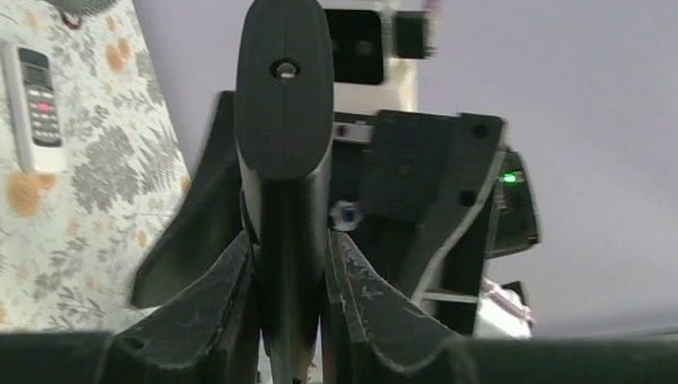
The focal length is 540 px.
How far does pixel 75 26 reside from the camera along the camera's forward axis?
0.645 metres

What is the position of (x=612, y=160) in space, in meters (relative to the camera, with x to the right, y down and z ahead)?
(0.410, -0.049, 0.835)

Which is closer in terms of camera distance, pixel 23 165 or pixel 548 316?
pixel 23 165

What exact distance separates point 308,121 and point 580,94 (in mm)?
826

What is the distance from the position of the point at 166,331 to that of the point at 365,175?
0.182 metres

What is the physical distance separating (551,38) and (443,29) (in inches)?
6.04

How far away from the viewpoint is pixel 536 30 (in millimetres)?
786

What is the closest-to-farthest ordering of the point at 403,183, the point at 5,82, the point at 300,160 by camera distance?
the point at 300,160, the point at 403,183, the point at 5,82

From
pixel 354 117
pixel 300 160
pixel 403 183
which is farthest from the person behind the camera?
pixel 354 117

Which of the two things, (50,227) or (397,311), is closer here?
(397,311)

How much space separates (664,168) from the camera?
0.831 metres

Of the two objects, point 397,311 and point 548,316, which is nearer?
point 397,311

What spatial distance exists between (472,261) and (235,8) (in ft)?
2.295

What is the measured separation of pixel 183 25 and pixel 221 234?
689 mm

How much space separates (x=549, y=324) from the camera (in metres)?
0.935

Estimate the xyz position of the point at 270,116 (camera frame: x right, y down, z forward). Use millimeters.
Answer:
(-10, -11, 76)

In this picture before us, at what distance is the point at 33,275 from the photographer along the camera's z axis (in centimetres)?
50.5

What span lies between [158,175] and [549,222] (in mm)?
611

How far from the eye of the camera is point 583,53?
790 mm

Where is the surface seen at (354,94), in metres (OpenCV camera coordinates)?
(0.008, -0.050, 0.276)

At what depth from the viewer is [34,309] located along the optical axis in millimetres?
498

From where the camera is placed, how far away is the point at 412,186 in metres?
0.246

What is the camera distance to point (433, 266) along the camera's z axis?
195mm
